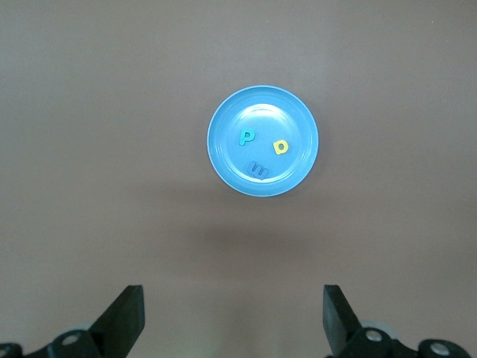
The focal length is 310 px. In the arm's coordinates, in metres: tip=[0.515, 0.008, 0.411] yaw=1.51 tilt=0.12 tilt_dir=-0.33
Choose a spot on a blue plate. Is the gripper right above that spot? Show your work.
Blue plate: pixel (262, 131)
Going straight down, the gripper lands at: (255, 164)
Gap right in the picture ≈ 0.013 m
Gap up in the picture ≈ 0.059 m
Picture right, in the arm's axes = (cos(yaw), sin(yaw)) = (cos(1.51), sin(1.51)) = (0.061, 0.998)
Picture up, in the arm's axes = (-sin(yaw), cos(yaw)) = (-0.998, 0.061)
Move = gap right × picture right + gap up × picture up = 0.013 × (0.061, 0.998) + 0.059 × (-0.998, 0.061) = (-0.058, 0.017) m
Target = tip + move = (0.515, 0.008) + (-0.058, 0.017) = (0.457, 0.025) m
Length of the move = √((-0.058)² + 0.017²) = 0.060 m
Lined up (within 0.02 m)? 0.060 ≥ 0.02, so no
